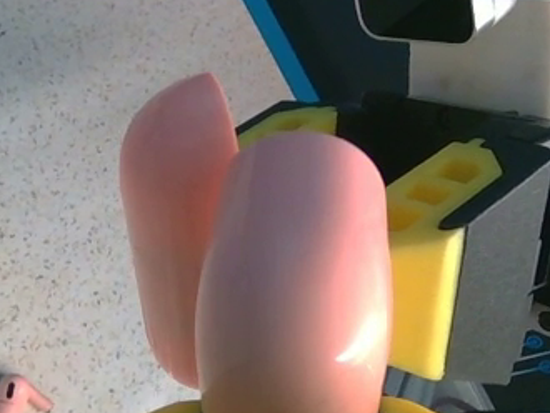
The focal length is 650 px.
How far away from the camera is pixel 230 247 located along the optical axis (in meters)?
0.067

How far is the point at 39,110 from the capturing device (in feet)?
1.298

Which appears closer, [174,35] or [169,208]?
[169,208]

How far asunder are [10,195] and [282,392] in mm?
330

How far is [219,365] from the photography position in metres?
0.067

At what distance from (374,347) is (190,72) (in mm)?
495

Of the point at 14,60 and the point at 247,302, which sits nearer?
the point at 247,302

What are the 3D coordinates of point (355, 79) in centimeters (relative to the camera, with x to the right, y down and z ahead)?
(8.9, -14.1, 71.5)

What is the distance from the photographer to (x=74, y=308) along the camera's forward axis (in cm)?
36.7

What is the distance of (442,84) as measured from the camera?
0.204 meters

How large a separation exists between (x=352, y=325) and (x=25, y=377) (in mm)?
306

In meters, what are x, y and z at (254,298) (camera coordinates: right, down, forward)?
(-0.002, 0.009, 0.064)

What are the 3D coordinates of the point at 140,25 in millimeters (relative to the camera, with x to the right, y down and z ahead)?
(-104, -141, 506)

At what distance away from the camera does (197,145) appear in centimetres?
8.3

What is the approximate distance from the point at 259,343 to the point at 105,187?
37.2 cm

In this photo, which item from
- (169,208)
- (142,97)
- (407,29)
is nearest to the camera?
(169,208)

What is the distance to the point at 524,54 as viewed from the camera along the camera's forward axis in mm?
185

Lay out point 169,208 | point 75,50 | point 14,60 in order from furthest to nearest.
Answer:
point 75,50 > point 14,60 > point 169,208

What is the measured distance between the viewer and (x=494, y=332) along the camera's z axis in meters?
0.151

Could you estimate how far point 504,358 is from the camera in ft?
0.517

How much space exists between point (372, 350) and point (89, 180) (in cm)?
36.6

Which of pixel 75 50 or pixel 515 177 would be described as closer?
pixel 515 177
